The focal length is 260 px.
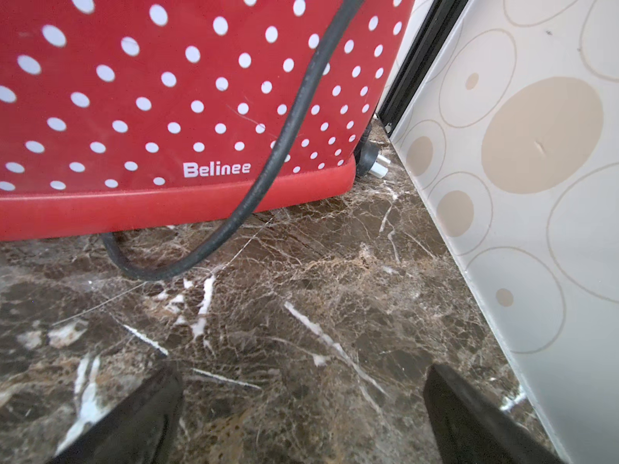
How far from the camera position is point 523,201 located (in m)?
0.275

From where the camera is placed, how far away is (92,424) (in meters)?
0.124

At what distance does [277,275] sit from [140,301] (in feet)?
0.297

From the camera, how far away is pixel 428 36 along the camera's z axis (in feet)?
1.231

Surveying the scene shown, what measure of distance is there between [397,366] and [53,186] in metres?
0.237

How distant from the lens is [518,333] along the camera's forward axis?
0.903ft

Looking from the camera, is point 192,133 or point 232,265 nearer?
point 192,133

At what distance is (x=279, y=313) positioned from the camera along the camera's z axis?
0.600ft

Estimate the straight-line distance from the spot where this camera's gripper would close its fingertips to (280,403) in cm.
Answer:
7.3

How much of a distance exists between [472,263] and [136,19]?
36.9cm

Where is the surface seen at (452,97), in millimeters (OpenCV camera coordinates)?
(198, -174, 363)

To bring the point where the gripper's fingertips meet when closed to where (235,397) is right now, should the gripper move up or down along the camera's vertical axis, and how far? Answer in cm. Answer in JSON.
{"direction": "down", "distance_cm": 3.7}

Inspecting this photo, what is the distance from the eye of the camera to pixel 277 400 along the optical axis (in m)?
0.153

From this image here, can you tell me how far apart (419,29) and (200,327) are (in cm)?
46.6

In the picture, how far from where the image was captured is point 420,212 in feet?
0.975

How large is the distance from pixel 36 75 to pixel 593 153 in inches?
14.73

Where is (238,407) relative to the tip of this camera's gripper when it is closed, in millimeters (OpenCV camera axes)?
(-39, 42, 49)

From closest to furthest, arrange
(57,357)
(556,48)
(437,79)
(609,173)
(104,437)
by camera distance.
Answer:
1. (104,437)
2. (57,357)
3. (609,173)
4. (556,48)
5. (437,79)

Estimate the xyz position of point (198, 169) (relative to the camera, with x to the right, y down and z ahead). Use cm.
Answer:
(-7.2, -3.8, 16.6)

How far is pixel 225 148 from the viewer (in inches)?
6.38

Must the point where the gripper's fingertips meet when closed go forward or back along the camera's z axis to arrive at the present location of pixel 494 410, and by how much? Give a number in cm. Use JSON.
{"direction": "back", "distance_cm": 2.3}

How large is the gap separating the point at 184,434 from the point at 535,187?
1.144ft

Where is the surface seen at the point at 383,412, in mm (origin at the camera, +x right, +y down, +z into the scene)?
(47, 107, 166)

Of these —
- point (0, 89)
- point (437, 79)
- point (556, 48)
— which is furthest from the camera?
point (437, 79)

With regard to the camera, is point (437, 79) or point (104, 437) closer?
point (104, 437)

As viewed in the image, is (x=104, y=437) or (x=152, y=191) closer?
(x=104, y=437)

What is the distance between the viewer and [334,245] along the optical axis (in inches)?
9.12
